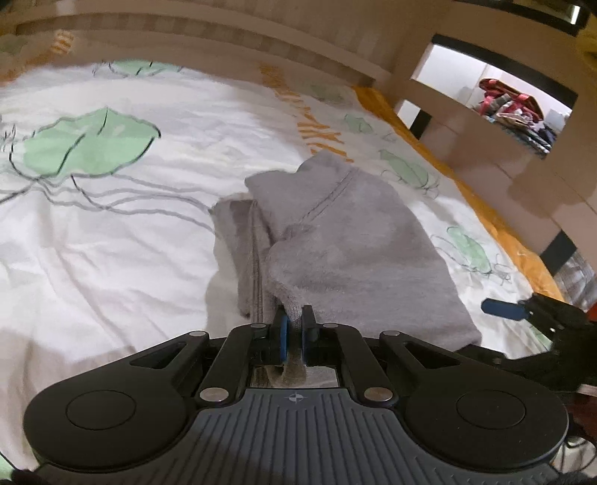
Q: At what distance from the camera does the grey fleece garment at 346,243 appear in mm?
A: 220 mm.
Q: At what distance from the camera does the white bedsheet at 111,243 appear in mm?
A: 196 mm.
Q: At what distance from the camera does the spot at 393,165 appear in mm?
A: 597 mm.
Q: At what distance from the camera does the spot at 146,105 appear in mm?
A: 415 mm.
Q: At what distance from the camera does the spot at 200,327 appear in mm?
A: 175 mm.
